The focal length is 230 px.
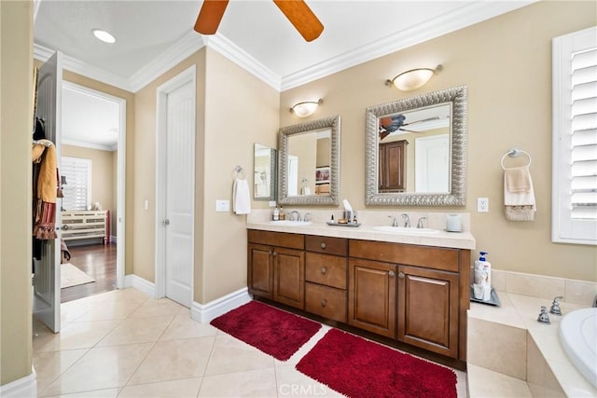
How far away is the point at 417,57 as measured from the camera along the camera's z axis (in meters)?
2.10

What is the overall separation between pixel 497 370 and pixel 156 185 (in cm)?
328

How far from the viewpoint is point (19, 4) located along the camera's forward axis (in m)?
1.24

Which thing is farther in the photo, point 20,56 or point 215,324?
point 215,324

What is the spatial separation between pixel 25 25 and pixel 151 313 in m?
2.32

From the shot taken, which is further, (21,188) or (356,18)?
(356,18)

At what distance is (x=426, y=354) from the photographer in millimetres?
1628

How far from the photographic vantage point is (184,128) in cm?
248

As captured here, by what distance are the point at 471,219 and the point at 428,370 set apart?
1.15 m

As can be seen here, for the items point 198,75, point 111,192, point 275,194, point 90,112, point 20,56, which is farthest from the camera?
point 111,192

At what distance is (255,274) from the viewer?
8.11 ft

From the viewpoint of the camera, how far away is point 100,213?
5.79 metres

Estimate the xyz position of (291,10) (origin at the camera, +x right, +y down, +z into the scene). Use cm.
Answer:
(-4, -107, 129)

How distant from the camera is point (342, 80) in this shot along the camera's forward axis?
252 cm

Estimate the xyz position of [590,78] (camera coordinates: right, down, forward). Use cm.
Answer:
(191, -79, 148)

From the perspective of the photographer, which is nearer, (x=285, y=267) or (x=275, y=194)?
(x=285, y=267)

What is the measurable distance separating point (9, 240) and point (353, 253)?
211cm

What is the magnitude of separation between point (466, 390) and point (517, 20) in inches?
102

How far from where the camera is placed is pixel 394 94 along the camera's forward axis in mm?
2215

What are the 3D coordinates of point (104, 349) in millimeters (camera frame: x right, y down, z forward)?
(-1448, 1125, 1688)

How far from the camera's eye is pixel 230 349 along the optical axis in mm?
1718

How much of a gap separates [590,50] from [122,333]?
401cm

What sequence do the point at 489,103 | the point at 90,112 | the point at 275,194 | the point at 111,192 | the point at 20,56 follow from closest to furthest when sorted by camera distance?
the point at 20,56, the point at 489,103, the point at 275,194, the point at 90,112, the point at 111,192
